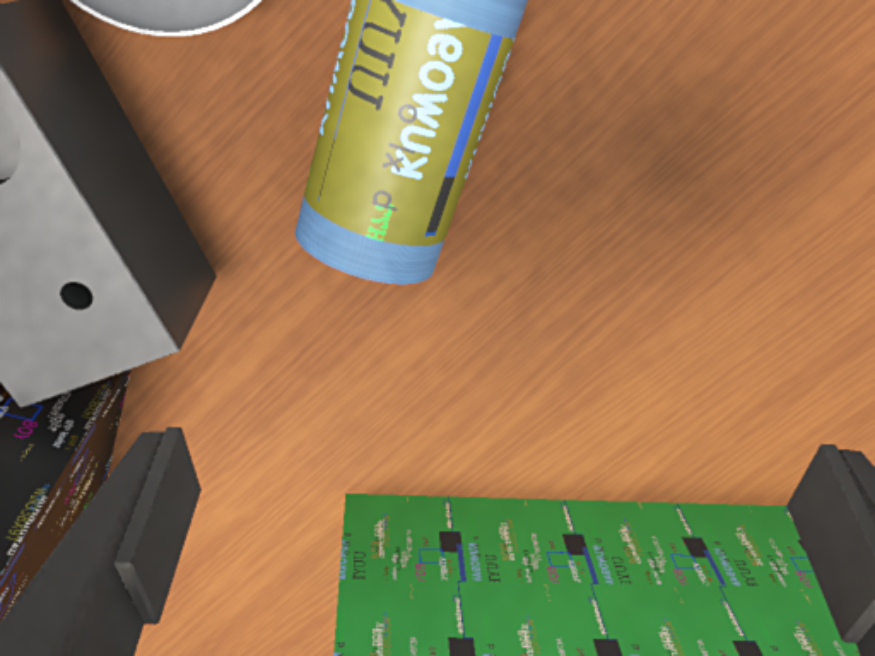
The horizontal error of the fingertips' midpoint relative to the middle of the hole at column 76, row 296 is 0.123 meters.
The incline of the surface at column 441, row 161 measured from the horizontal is 31 deg.
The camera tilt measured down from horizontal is 61 deg.
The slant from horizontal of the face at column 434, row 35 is 1 deg.
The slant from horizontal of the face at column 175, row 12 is 55 deg.
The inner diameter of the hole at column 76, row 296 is 0.010 meters.
